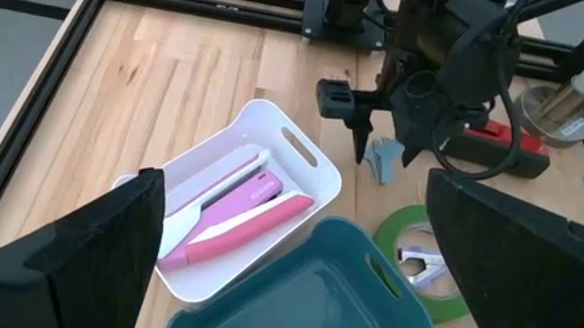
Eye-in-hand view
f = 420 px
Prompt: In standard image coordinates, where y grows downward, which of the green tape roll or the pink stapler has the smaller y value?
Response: The pink stapler

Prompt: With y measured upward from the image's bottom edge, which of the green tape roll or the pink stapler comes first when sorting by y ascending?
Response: The green tape roll

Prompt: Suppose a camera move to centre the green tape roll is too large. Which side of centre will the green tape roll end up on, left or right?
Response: Left

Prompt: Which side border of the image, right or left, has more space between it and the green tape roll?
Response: Left

